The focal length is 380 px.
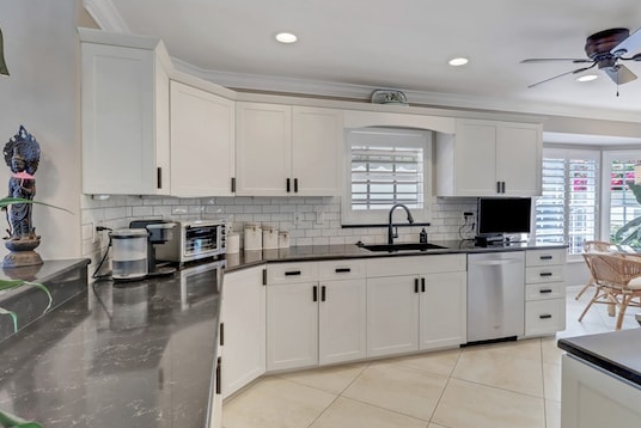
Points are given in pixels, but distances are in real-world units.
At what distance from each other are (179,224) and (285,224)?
3.89 feet

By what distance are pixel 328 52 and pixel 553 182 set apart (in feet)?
13.4

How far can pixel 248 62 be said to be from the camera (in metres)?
3.20

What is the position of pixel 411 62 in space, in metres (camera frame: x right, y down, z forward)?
(0.78, -1.28, 3.15)

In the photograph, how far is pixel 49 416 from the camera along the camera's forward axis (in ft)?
2.71

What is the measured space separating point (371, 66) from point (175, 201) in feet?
6.58

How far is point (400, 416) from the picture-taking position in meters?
2.37

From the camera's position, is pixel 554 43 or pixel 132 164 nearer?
pixel 132 164

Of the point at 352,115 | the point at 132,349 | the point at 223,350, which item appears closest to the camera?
the point at 132,349

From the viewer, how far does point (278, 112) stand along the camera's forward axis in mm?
3262

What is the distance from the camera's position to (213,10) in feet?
7.75

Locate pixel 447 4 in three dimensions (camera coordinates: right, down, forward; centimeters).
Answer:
(76, -125, 221)

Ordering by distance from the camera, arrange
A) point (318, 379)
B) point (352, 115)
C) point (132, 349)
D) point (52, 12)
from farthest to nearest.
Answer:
point (352, 115)
point (318, 379)
point (52, 12)
point (132, 349)

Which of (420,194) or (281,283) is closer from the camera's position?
(281,283)

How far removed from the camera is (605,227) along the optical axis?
5.45 meters

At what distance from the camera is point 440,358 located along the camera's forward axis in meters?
3.22

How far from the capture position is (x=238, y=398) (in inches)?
105

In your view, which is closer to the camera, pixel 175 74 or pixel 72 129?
pixel 72 129

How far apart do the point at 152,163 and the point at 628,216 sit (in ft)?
20.9

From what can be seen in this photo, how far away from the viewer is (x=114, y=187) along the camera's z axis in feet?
7.07

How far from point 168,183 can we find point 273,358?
1.52 m

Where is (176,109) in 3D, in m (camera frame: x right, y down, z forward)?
(-0.95, -0.70, 2.57)

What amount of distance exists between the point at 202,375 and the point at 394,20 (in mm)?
2344
